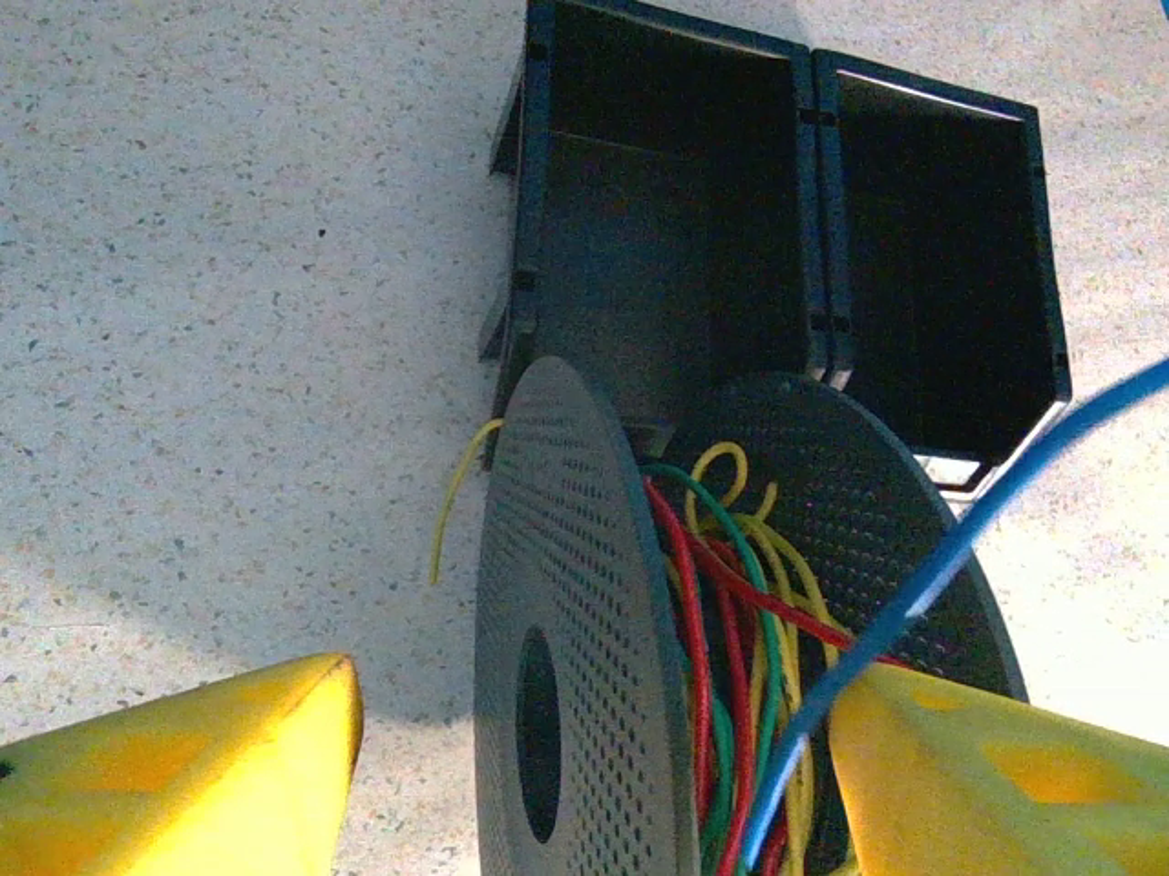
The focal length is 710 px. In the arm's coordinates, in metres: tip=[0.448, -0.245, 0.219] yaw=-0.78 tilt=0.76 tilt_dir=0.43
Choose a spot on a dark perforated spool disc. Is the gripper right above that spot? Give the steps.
Dark perforated spool disc: at (570, 564)
Spot straight below the gripper: (432, 634)
Gap right in the picture ≈ 0.014 m
Gap up in the picture ≈ 0.020 m
Picture right, in the arm's axes = (cos(yaw), sin(yaw)) = (cos(-0.78), sin(-0.78)) = (0.711, -0.703)
Picture up, in the arm's axes = (-sin(yaw), cos(yaw)) = (0.703, 0.711)
Move = gap right × picture right + gap up × picture up = 0.014 × (0.711, -0.703) + 0.020 × (0.703, 0.711) = (0.024, 0.004) m
Target = tip + move = (0.448, -0.245) + (0.024, 0.004) = (0.472, -0.241) m
Distance to move = √(0.024² + 0.004²) = 0.024 m
Lined up (within 0.02 m)? 0.024 ≥ 0.02, so no
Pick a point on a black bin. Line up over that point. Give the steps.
Black bin: at (947, 345)
Spot straight below the gripper: (432, 634)
Gap right in the picture ≈ 0.243 m
Gap up in the picture ≈ 0.138 m
Picture right, in the arm's axes = (cos(yaw), sin(yaw)) = (cos(-0.78), sin(-0.78)) = (0.711, -0.703)
Picture up, in the arm's axes = (-sin(yaw), cos(yaw)) = (0.703, 0.711)
Move = gap right × picture right + gap up × picture up = 0.243 × (0.711, -0.703) + 0.138 × (0.703, 0.711) = (0.270, -0.073) m
Target = tip + move = (0.448, -0.245) + (0.270, -0.073) = (0.718, -0.318) m
Distance to move = √(0.270² + (-0.073)²) = 0.280 m
Already lined up (within 0.02 m)? 0.280 ≥ 0.02, so no
